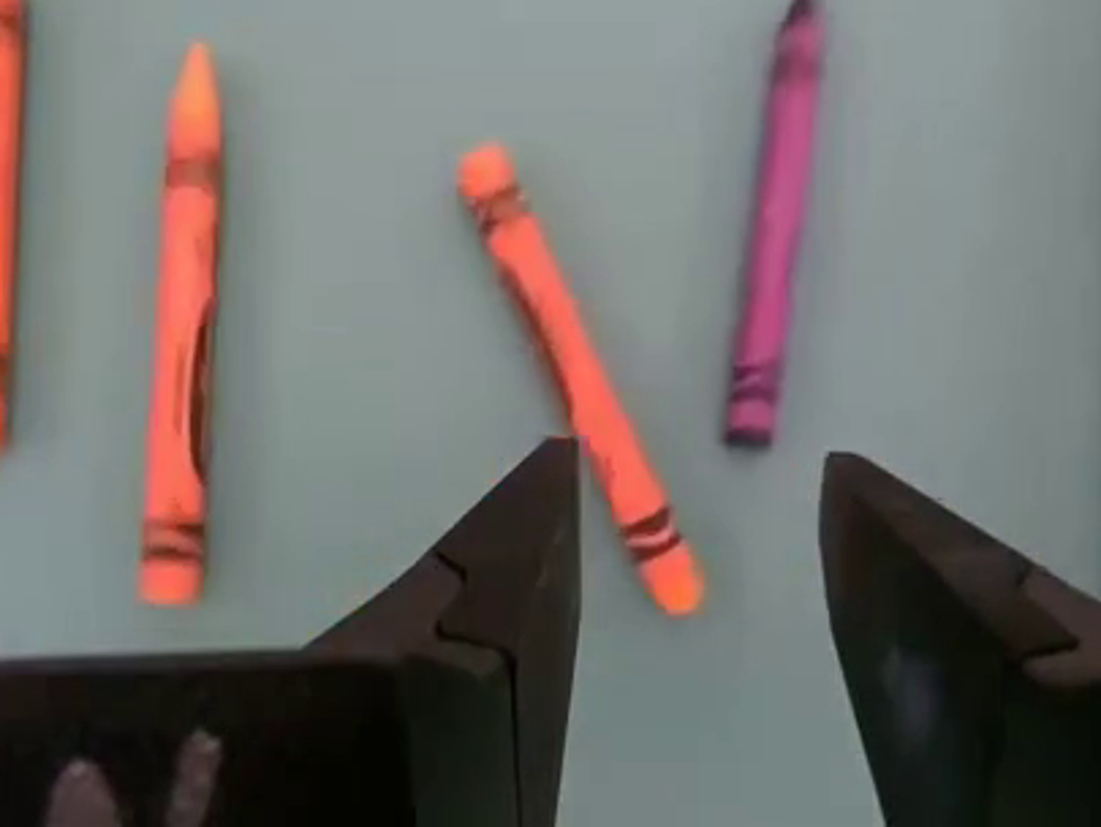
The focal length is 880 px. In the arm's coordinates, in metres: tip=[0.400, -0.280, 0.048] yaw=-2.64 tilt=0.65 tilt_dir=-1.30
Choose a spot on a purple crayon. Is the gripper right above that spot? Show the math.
Purple crayon: at (770, 216)
Spot straight below the gripper: (638, 516)
Offset right in the picture ≈ 0.024 m
Offset up in the picture ≈ 0.054 m
Picture right, in the arm's axes = (cos(yaw), sin(yaw)) = (cos(-2.64), sin(-2.64)) = (-0.877, -0.481)
Picture up, in the arm's axes = (-sin(yaw), cos(yaw)) = (0.481, -0.877)
Move = offset right · picture right + offset up · picture up = 0.024 · (-0.877, -0.481) + 0.054 · (0.481, -0.877) = (0.005, -0.059) m
Goal = tip + move = (0.400, -0.280) + (0.005, -0.059) = (0.405, -0.339) m
Length of the move = √(0.005² + (-0.059)²) = 0.059 m
Lined up (within 0.02 m)? 0.059 ≥ 0.02, so no
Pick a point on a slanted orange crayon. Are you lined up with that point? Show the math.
Slanted orange crayon: at (574, 379)
Spot straight below the gripper: (638, 516)
Offset right in the picture ≈ -0.011 m
Offset up in the picture ≈ 0.023 m
Picture right, in the arm's axes = (cos(yaw), sin(yaw)) = (cos(-2.64), sin(-2.64)) = (-0.877, -0.481)
Picture up, in the arm's axes = (-sin(yaw), cos(yaw)) = (0.481, -0.877)
Move = offset right · picture right + offset up · picture up = -0.011 · (-0.877, -0.481) + 0.023 · (0.481, -0.877) = (0.021, -0.015) m
Goal = tip + move = (0.400, -0.280) + (0.021, -0.015) = (0.421, -0.295) m
Length of the move = √(0.021² + (-0.015)²) = 0.026 m
Lined up (within 0.02 m)? 0.026 ≥ 0.02, so no
